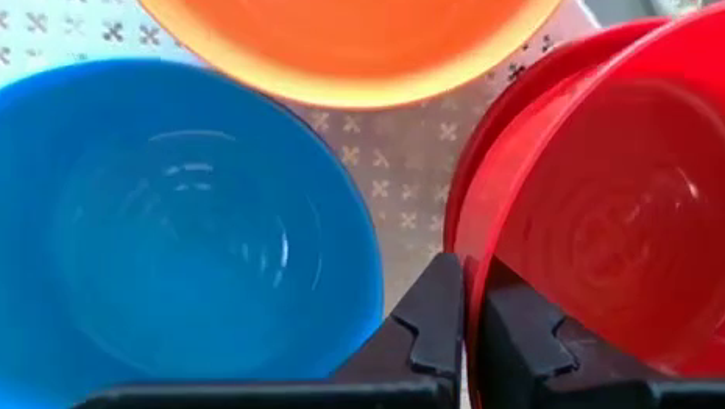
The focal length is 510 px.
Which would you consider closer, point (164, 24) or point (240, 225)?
point (164, 24)

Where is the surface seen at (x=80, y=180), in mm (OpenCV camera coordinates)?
(-86, -8, 165)

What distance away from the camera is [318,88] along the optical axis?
0.394 feet

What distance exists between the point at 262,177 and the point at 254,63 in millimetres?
59

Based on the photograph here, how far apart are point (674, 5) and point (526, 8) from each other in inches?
43.21

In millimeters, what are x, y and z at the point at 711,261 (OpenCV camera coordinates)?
(104, 17, 140)

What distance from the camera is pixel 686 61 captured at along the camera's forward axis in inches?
4.52

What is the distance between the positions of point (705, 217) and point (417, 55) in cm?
9.7

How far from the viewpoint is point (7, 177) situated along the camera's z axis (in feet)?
0.47

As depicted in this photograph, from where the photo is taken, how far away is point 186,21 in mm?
120

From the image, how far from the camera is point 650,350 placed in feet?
0.47

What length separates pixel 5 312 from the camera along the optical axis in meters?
0.16

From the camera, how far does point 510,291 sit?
0.08m

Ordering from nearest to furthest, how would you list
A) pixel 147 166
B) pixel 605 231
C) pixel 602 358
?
pixel 602 358 < pixel 605 231 < pixel 147 166

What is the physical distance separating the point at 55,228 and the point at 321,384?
0.16 metres

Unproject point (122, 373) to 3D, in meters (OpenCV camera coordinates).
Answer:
(-0.080, 0.057, 0.182)

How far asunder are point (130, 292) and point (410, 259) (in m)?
0.10

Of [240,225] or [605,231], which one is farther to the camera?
[240,225]

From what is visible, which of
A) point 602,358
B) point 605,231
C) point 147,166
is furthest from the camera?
point 147,166

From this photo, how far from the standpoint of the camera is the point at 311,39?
0.15 m

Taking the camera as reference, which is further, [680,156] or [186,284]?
[186,284]

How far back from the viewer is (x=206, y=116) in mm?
155

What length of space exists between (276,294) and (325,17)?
0.09 m
